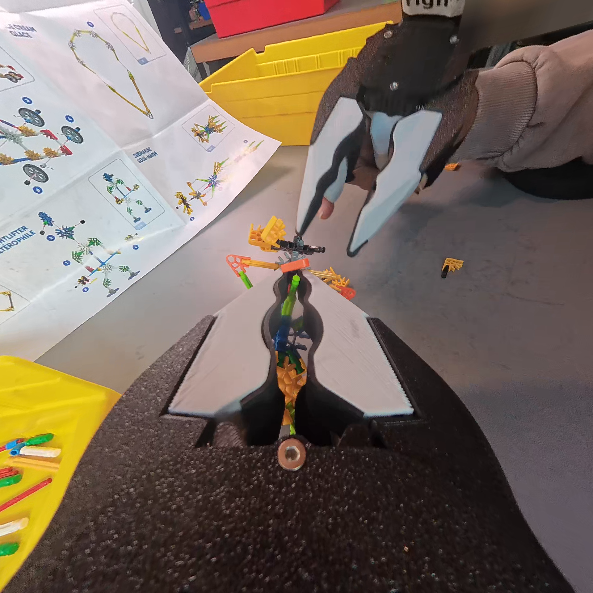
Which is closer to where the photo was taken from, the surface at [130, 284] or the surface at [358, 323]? The surface at [358, 323]
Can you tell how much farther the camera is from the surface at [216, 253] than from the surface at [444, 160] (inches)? Approximately 5.5in
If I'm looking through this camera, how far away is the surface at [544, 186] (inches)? Approximately 10.0in
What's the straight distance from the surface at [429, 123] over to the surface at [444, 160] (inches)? Approximately 1.1in
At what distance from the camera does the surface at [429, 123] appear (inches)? Approximately 6.2in
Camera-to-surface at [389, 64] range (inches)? Approximately 6.7in
